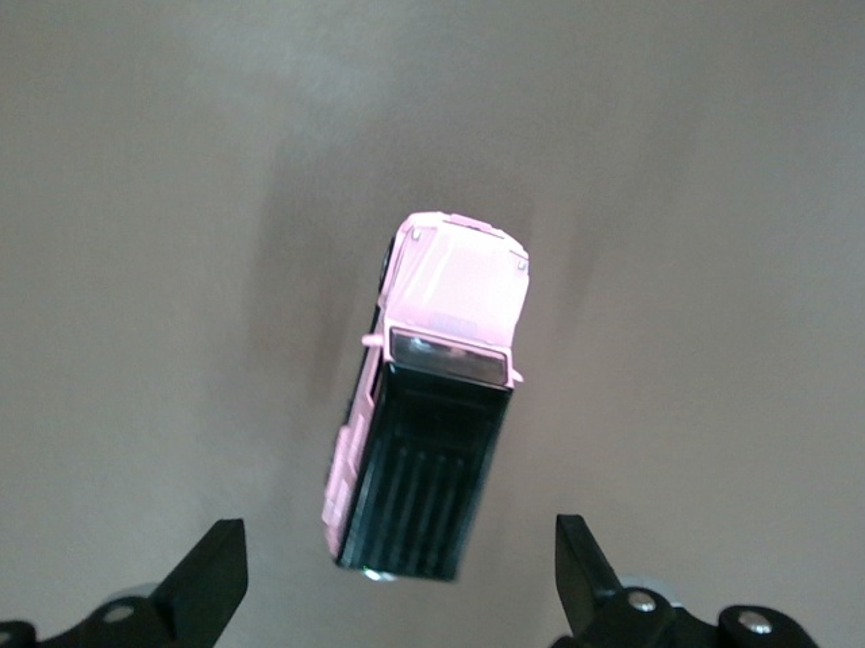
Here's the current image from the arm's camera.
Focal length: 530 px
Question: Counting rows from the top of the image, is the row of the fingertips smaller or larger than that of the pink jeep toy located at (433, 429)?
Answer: The row number is larger for the fingertips.

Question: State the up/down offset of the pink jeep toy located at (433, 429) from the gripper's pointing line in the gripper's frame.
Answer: Should be 3.0cm up.

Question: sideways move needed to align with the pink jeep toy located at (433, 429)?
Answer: 0.9cm to the right, approximately.

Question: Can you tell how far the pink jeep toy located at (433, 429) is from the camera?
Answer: 16.8cm or so.

